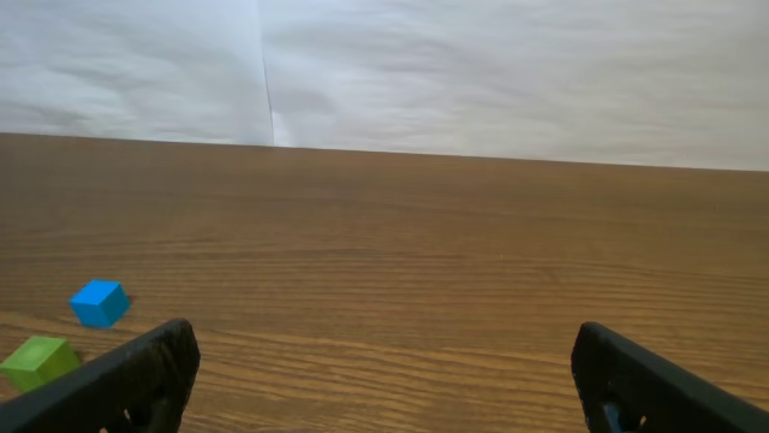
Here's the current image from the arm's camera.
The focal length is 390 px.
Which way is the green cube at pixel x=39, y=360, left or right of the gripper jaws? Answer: left
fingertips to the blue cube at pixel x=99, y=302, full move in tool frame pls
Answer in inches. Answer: left: 9.0 inches, down: 5.1 inches, forward: 6.5 inches
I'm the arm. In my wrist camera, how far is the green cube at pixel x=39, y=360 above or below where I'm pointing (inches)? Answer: down: 5.2 inches
